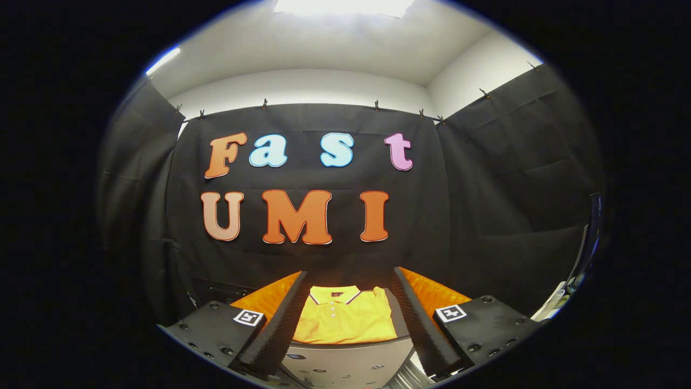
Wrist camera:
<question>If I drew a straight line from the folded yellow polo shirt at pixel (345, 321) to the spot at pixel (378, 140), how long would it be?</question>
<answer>Approx. 1122mm</answer>
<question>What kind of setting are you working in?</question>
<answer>You are asking about an indoor space with black cloth hung around it and a white wall and ceiling above.</answer>
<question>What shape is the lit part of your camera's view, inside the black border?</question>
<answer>Rounded, roughly oval</answer>
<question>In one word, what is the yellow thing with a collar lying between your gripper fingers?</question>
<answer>Shirt</answer>
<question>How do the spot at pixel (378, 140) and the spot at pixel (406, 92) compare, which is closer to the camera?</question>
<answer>The spot at pixel (378, 140)</answer>
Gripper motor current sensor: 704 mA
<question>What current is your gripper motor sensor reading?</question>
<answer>704 mA</answer>
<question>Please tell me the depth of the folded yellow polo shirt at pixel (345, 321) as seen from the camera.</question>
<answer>Approx. 358mm</answer>
